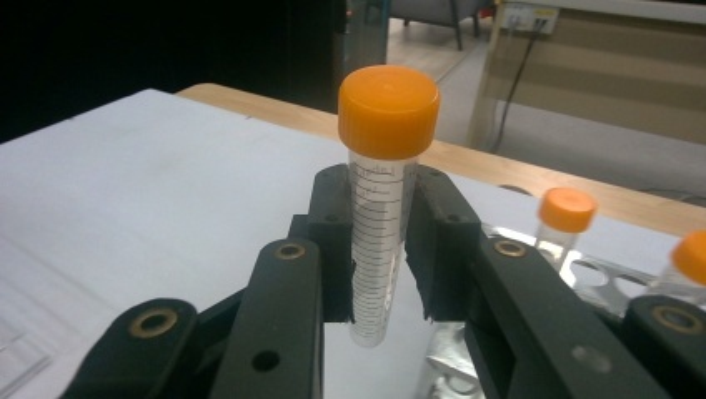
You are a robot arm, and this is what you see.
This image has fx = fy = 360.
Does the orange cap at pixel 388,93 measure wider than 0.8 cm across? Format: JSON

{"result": true}

